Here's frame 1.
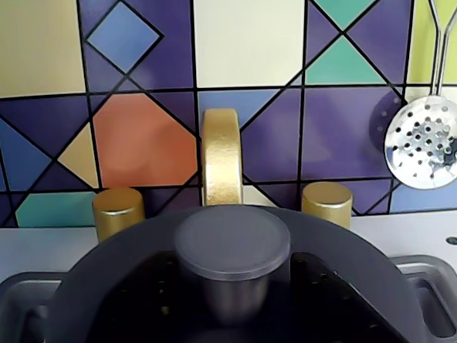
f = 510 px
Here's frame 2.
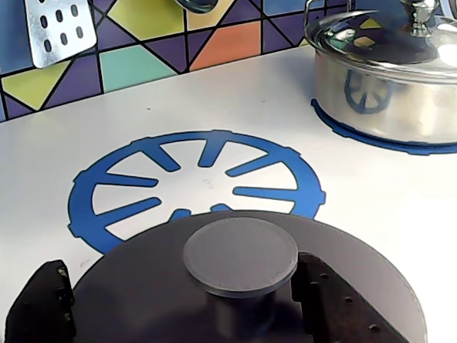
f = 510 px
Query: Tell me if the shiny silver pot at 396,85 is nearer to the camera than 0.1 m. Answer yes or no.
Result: No
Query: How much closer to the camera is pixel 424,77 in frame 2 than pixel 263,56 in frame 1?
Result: 0.067 m
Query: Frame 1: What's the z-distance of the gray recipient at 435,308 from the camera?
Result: Around 0.233 m
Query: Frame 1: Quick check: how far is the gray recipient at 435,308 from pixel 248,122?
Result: Around 0.135 m
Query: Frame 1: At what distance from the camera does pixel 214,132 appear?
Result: Around 0.218 m
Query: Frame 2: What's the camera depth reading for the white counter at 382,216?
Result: Around 0.169 m
